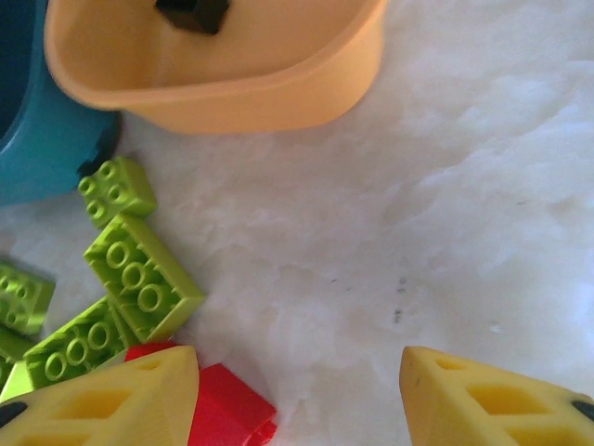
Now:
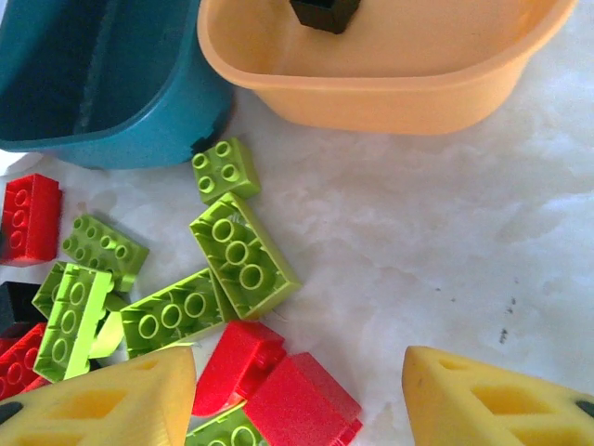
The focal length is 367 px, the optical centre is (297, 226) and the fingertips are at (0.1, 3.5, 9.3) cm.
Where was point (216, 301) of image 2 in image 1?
[117, 328]
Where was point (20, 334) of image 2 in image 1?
out of view
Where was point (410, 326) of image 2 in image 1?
[313, 321]
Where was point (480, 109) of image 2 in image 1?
[345, 95]
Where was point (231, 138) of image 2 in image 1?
[117, 157]
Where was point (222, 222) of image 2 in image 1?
[115, 246]
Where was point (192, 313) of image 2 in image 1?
[97, 344]
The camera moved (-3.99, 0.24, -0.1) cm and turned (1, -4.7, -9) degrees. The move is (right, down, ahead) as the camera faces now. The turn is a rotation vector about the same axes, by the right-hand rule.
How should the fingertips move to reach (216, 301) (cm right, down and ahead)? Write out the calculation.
Same point in image 1: (117, 328)
Lens distortion: small
Corrected for the turn = (117, 328) rotated by (-1, 4.7, 9) degrees = (139, 305)
Shift in x = 139 - 216 = -77 px
Pixels from centre = 139 - 297 = -158 px
Depth = (focal length · move right - pixels from centre · move ahead) / shift = (367 · (-3.99) - (-158) · (-0.1)) / (-77) = (-1464.33 - 15.8) / (-77) = -1480.13 / (-77) = 19.2 cm
Right of the camera = (x - centre x) · depth / focal length = (216 - 297) · 19.2 / 367 = -4.2 cm
Down from the camera = (y - centre y) · depth / focal length = (301 - 226) · 19.2 / 367 = 3.9 cm
Offset = (right, down, depth) - fingertips = (-4.2, 3.9, 19.2) - (0.1, 3.5, 9.3) = (-4.3, 0.4, 9.9) cm
Between the fingers? no
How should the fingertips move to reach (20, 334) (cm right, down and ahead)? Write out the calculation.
Same point in image 1: out of view, so can't triangulate
Depth by eye ≈ 23.7 cm
Right of the camera ≈ -18.1 cm
Down from the camera ≈ 7.0 cm
Offset = (right, down, depth) - fingertips = (-18.1, 7.0, 23.7) - (0.1, 3.5, 9.3) = (-18.2, 3.5, 14.4) cm
Between the fingers? no
